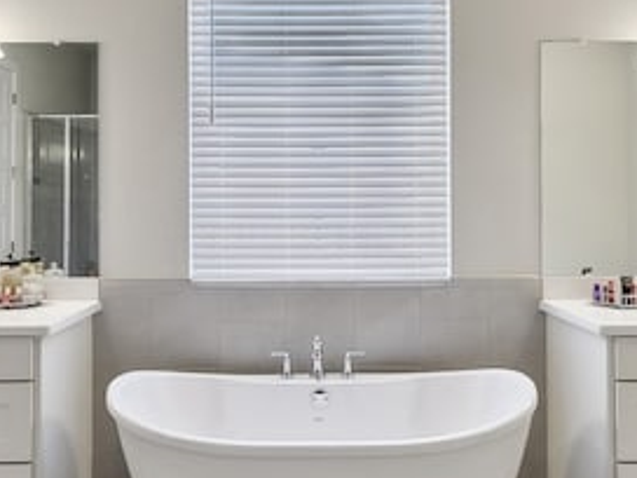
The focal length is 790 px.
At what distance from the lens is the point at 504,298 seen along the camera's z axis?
302cm

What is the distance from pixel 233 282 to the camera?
9.88ft

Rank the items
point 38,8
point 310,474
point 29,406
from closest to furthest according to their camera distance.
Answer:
point 310,474, point 29,406, point 38,8

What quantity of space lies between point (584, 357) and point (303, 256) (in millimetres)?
1067

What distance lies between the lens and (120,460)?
3.02 m

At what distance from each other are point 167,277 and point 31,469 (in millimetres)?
845

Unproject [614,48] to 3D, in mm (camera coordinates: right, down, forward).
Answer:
(1129, -730, 3008)

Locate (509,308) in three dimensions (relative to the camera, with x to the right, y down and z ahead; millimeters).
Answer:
(724, 260, 3020)

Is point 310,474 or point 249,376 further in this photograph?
point 249,376

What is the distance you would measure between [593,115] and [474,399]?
117 centimetres

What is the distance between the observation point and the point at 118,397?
2.39 metres

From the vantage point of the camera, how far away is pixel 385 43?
118 inches

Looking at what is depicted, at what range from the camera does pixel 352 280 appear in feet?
9.91

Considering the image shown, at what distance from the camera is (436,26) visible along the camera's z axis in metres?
2.99

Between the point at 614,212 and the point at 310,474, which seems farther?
the point at 614,212

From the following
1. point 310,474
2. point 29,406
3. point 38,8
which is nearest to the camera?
point 310,474

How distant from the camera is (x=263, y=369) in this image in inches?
119

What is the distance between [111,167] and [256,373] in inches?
37.8

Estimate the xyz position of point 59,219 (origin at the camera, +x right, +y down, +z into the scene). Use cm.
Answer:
(-98, -8, 298)

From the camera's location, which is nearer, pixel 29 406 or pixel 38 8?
pixel 29 406

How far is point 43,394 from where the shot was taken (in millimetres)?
2511

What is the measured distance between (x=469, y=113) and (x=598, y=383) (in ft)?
3.56

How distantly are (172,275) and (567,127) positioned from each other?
5.28 ft
